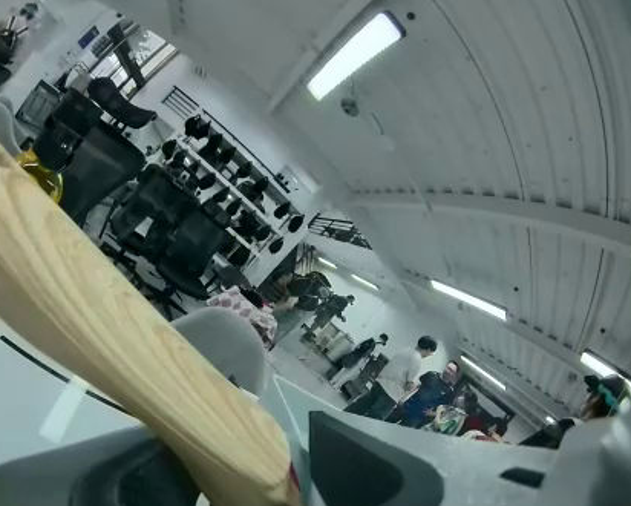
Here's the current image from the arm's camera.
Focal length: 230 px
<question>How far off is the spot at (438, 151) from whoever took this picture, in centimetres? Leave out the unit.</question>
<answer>219.1</answer>
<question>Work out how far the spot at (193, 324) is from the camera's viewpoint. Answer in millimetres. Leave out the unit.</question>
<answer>574</answer>
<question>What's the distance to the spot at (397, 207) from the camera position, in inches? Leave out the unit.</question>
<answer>122.8</answer>
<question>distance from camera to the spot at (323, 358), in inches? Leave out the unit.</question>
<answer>176.7</answer>
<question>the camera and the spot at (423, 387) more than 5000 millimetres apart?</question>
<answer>No</answer>
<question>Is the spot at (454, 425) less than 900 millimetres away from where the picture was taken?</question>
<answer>No</answer>
